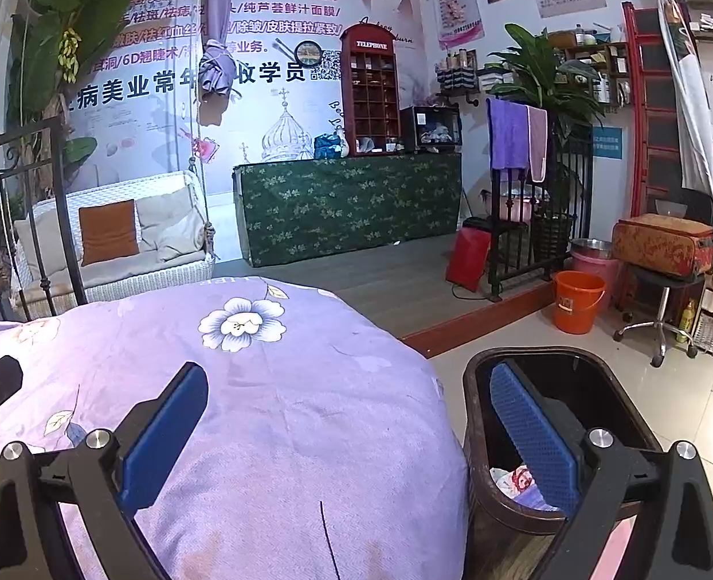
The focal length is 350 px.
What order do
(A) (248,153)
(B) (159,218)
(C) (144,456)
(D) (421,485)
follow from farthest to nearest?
(A) (248,153)
(B) (159,218)
(D) (421,485)
(C) (144,456)

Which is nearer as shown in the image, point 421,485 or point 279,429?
point 421,485

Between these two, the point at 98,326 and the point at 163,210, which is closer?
the point at 98,326

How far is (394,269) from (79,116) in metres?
2.671

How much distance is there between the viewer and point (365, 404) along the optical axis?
32.0 cm

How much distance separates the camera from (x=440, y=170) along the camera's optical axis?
9.418ft

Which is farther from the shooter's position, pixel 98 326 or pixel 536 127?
pixel 536 127

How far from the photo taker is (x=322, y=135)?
278.3cm

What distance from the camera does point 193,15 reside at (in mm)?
1953

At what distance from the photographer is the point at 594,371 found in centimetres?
40.2

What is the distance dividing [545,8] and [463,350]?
8.040 feet

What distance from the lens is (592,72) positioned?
1466 millimetres

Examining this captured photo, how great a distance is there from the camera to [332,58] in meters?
2.591

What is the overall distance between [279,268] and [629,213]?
2.405 meters

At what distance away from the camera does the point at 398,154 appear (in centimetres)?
277.8

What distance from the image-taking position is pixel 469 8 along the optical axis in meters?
2.253

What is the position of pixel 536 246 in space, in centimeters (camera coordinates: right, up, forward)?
(109.1, 25.0, 193.5)

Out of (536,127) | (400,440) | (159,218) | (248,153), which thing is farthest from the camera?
(248,153)

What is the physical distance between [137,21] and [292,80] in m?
1.470

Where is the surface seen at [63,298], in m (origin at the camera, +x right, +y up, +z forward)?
(-1.288, -0.064, 1.157)

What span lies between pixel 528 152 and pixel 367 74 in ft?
6.065

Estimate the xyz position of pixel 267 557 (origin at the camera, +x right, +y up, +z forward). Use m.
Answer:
(-0.055, -0.171, 0.171)

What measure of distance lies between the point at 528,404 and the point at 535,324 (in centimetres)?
185.2
